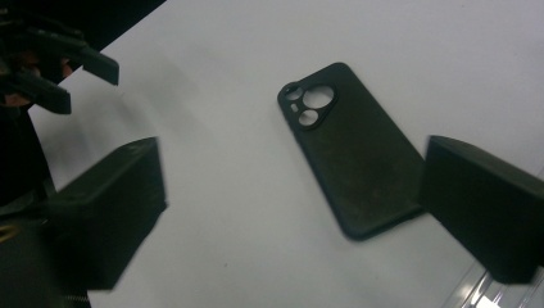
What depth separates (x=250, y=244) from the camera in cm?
22.2

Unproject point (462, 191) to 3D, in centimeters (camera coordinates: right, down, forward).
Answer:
(5.4, 1.1, 7.8)

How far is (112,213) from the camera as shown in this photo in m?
0.063

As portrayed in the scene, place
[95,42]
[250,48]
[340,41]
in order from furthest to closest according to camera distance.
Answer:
[95,42] → [250,48] → [340,41]

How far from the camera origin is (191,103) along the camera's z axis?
13.07 inches

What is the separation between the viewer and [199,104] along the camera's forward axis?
32.7cm

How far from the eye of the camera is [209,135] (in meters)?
0.297

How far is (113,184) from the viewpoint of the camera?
2.54 inches

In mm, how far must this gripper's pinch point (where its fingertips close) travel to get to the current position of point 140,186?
58

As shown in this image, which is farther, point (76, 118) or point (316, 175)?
point (76, 118)

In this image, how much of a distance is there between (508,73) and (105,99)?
18.18 inches

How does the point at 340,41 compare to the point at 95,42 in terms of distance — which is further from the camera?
the point at 95,42

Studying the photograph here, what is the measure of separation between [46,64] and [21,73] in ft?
0.216

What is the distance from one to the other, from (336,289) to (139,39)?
18.39 inches

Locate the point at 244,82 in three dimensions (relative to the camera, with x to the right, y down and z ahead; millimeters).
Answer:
(-31, -81, 321)

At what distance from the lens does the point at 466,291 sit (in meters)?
0.165

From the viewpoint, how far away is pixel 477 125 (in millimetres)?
212

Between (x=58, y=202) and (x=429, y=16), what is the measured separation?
34.2 centimetres

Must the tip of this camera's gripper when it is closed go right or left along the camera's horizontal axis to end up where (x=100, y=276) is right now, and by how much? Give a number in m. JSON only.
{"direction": "left", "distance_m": 0.045}

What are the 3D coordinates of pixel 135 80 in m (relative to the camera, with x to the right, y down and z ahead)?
(-0.195, -0.105, 0.397)

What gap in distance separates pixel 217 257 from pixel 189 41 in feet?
1.026

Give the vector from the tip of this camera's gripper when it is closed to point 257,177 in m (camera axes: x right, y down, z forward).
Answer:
(-0.022, 0.015, 0.139)

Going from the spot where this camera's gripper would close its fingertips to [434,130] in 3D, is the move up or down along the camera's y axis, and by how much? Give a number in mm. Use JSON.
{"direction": "up", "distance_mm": 25}

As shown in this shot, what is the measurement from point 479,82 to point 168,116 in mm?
314

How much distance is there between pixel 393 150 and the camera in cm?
21.5

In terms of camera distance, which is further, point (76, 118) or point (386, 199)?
point (76, 118)

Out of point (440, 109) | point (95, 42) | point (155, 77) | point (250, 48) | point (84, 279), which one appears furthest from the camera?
point (95, 42)
